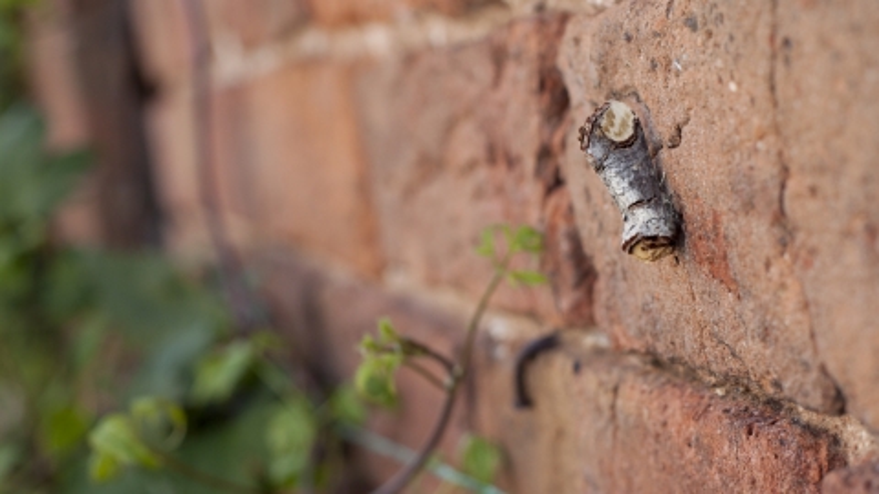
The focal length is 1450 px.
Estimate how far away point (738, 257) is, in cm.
24.8
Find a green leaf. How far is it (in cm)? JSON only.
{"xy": [290, 441], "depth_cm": 44.1}
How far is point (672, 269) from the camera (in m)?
0.268
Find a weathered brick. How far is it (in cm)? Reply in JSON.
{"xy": [464, 152], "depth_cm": 35.2}
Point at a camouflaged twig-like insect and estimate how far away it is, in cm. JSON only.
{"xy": [630, 180], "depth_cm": 25.9}
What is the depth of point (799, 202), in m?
0.231
